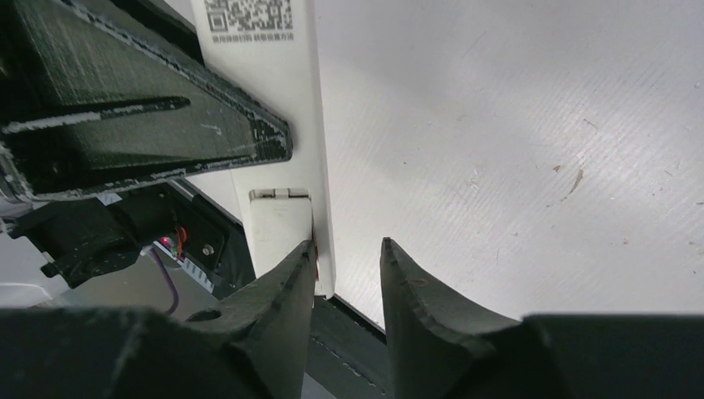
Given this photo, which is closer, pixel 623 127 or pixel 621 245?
pixel 623 127

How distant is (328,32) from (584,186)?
0.229 m

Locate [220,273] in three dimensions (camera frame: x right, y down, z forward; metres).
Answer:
(-0.169, 0.099, 0.474)

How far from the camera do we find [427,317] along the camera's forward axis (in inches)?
2.73

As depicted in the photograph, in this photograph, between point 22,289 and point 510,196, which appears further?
point 22,289

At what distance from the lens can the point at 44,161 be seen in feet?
0.372

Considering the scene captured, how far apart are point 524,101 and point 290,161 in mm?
194

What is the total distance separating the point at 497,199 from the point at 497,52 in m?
0.110

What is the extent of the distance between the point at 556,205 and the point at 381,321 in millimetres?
210

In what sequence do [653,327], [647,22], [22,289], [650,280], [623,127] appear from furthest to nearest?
[22,289] → [650,280] → [623,127] → [647,22] → [653,327]

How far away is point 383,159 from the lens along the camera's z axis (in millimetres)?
313

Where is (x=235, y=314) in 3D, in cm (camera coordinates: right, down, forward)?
(-2.3, 2.3, 7.2)

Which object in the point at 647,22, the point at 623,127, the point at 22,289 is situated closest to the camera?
the point at 647,22

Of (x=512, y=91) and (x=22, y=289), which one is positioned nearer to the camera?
(x=512, y=91)

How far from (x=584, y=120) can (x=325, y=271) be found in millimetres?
205

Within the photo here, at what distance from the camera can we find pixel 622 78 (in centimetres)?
22.0

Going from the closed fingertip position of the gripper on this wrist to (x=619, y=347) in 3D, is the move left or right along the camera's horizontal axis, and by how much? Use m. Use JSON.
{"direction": "right", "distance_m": 0.025}

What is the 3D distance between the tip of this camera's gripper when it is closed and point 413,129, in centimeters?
17.0

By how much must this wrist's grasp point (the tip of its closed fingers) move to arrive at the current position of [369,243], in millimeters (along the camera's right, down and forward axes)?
(23, 25, 204)

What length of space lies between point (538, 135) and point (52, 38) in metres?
0.268

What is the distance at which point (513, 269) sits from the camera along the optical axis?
29.7 centimetres

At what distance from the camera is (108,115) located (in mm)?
110

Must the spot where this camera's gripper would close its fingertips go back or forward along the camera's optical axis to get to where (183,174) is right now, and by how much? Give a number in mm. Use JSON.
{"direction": "back", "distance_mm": 28}

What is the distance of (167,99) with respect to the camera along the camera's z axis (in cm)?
11.0

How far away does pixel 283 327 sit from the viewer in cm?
8.0

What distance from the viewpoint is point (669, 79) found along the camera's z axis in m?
0.210

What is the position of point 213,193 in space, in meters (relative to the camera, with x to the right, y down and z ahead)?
(-0.160, -0.007, 0.426)
